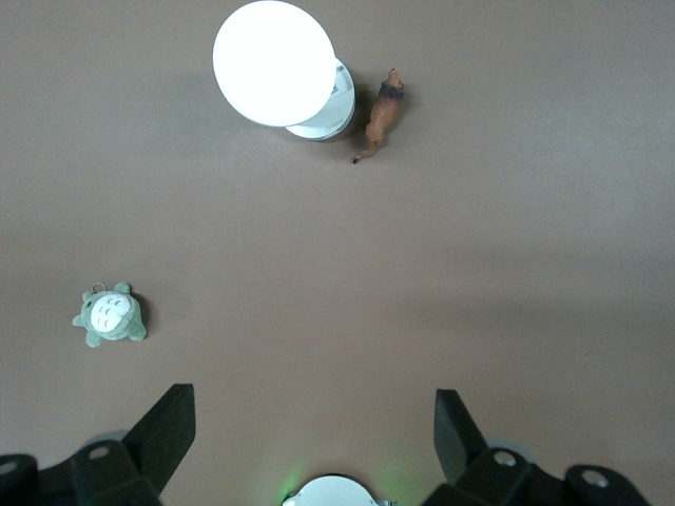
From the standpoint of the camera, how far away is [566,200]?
0.60 m

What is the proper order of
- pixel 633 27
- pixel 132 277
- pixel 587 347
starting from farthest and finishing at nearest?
pixel 132 277, pixel 587 347, pixel 633 27

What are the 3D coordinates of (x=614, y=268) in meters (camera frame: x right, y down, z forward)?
(0.413, 0.016, 0.611)

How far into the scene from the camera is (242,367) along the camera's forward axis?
2.261 feet

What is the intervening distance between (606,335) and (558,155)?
290 mm

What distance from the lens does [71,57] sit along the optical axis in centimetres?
61.7

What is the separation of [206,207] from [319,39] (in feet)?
1.12

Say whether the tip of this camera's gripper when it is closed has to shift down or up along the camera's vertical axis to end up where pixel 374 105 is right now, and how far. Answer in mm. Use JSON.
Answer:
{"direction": "up", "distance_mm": 267}

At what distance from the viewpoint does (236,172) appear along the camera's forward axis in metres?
0.63

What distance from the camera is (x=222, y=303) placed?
0.67 m

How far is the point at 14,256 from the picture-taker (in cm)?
68.4

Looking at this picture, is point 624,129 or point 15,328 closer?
point 624,129

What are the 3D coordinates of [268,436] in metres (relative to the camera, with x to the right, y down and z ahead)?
(-0.126, 0.313, 0.709)

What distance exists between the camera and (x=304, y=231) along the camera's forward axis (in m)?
0.64

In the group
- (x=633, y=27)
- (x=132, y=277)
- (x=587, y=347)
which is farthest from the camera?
(x=132, y=277)

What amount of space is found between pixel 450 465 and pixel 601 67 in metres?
0.64

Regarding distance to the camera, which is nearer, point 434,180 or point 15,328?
point 434,180

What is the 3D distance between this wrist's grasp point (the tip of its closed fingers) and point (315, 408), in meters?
0.56

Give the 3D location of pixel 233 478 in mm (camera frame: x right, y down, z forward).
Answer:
(-193, 397, 730)

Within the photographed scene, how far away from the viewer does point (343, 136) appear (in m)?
0.61

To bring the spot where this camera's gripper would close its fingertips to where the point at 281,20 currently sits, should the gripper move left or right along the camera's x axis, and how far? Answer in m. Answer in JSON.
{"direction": "left", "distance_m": 0.046}

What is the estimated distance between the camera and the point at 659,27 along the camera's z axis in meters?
0.55

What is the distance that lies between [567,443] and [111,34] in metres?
0.96

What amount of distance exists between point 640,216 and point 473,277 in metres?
0.26

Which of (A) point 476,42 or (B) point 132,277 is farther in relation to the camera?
(B) point 132,277

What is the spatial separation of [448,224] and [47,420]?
789 millimetres

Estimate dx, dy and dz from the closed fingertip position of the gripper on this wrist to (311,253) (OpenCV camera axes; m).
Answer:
(-0.035, -0.069, 0.479)
